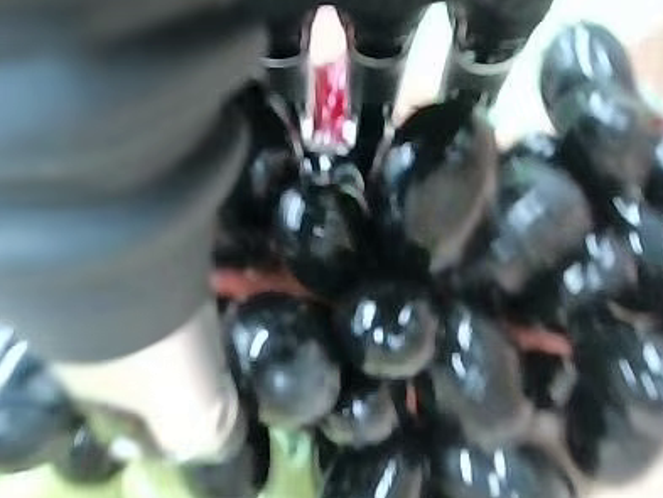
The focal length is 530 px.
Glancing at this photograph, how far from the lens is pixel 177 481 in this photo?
10.1 centimetres

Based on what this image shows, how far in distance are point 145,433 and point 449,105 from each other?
0.233 ft

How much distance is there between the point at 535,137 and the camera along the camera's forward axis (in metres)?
0.125

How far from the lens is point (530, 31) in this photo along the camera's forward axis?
3.64 inches

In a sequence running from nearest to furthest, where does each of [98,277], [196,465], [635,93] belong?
[98,277], [196,465], [635,93]

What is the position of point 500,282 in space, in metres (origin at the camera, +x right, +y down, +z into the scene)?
(0.031, 0.007, 0.102)

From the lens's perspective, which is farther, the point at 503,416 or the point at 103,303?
the point at 503,416

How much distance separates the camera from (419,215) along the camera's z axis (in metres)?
0.088

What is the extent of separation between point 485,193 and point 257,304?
43mm

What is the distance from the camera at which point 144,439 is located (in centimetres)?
7.6

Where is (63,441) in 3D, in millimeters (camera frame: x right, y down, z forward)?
(-44, 32, 83)

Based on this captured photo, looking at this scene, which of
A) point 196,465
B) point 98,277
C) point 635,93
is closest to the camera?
point 98,277

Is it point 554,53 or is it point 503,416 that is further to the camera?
point 554,53

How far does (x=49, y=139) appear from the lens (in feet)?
0.155

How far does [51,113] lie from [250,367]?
0.051 m

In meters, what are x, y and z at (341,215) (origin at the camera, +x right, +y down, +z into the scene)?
(0.002, -0.006, 0.095)

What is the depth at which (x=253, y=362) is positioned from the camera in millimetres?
86

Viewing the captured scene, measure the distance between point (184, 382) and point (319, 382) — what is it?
0.024m

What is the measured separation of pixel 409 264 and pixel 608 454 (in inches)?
2.25

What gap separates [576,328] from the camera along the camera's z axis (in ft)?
0.358

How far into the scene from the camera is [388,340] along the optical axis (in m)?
0.087

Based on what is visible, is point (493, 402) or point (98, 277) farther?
point (493, 402)

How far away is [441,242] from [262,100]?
0.050 metres
